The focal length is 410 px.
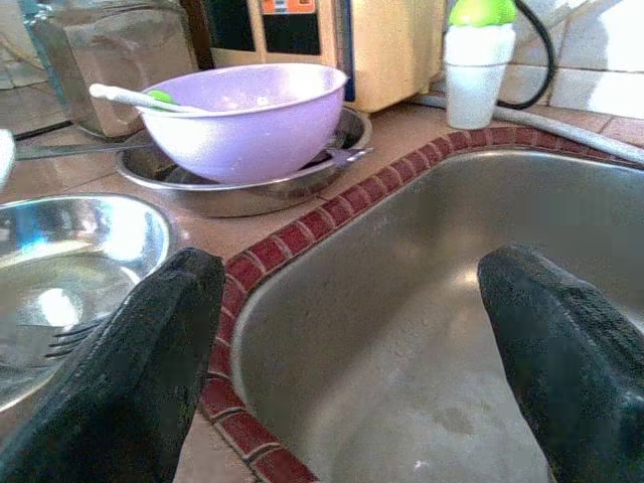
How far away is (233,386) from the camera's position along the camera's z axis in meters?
0.162

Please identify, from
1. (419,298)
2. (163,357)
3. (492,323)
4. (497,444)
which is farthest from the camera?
(419,298)

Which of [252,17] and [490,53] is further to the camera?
[252,17]

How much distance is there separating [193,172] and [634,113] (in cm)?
35.0

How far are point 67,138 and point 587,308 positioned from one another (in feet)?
1.553

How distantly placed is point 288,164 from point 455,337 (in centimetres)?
19.6

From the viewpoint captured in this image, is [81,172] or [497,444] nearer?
[497,444]

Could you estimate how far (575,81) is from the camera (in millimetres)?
347

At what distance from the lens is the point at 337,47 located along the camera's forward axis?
0.316m

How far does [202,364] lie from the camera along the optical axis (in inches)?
3.24

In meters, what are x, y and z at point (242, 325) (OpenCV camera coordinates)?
(-0.037, 0.042, 0.190)

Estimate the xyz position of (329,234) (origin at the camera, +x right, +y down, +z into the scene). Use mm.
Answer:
(5, -1, 240)

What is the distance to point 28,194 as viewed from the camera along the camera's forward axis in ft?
1.003

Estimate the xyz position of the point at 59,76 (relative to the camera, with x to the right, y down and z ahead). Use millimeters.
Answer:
(-244, -148, 378)

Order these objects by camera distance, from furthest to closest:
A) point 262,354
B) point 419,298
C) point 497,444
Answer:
point 419,298
point 497,444
point 262,354

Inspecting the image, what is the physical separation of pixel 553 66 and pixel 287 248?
27.8 cm

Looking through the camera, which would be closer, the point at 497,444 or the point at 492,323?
the point at 492,323

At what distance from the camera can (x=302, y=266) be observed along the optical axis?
0.225m

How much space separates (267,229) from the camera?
0.766ft

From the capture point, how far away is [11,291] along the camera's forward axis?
0.665 ft

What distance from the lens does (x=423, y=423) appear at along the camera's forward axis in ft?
0.908

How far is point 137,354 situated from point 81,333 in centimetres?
13.7

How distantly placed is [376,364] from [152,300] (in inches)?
9.87
